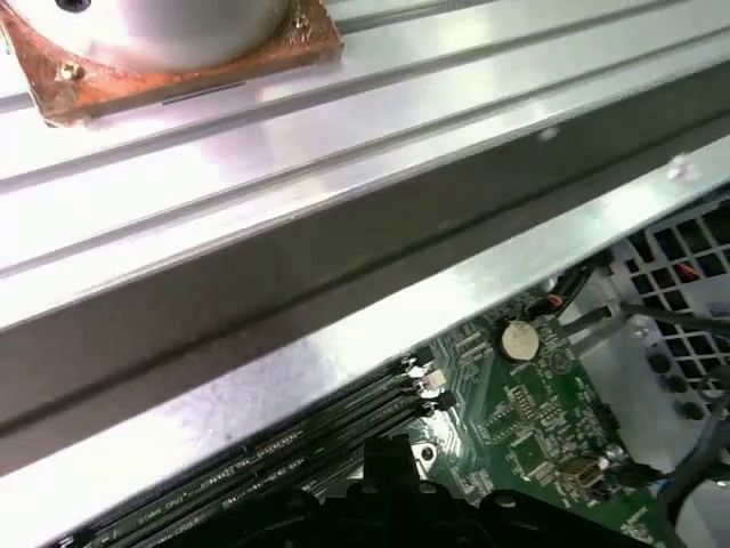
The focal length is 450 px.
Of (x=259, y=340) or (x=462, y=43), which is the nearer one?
(x=259, y=340)

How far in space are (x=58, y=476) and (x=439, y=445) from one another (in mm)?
181

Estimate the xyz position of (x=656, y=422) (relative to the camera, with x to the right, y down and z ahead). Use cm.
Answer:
(16.3, 8.0, 24.9)

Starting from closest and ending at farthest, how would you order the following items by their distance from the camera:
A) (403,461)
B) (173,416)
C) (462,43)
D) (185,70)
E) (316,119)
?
(173,416) → (403,461) → (185,70) → (316,119) → (462,43)

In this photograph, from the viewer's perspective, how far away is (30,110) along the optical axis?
0.207m

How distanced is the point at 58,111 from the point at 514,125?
24.5 centimetres

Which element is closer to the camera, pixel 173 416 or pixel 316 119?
pixel 173 416

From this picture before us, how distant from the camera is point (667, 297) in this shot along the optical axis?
0.243 meters

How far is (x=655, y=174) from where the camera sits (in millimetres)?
66

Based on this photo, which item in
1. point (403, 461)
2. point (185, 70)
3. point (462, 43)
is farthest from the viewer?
point (462, 43)

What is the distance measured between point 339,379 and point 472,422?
0.177 m

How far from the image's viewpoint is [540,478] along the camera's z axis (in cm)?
20.8

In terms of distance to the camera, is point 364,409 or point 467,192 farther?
point 364,409

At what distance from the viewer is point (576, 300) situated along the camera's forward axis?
0.856 feet

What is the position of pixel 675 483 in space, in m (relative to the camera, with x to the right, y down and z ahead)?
(0.137, 0.090, 0.196)

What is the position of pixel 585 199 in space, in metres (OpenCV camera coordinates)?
(0.031, -0.011, 0.062)

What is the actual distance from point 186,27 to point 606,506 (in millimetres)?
299

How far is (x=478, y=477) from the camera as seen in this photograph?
0.659 ft

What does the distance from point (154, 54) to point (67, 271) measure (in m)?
0.108

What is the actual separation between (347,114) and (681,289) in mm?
201

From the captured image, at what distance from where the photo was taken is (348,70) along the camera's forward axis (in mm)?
260

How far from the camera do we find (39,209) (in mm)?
197

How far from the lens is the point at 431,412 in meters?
0.195
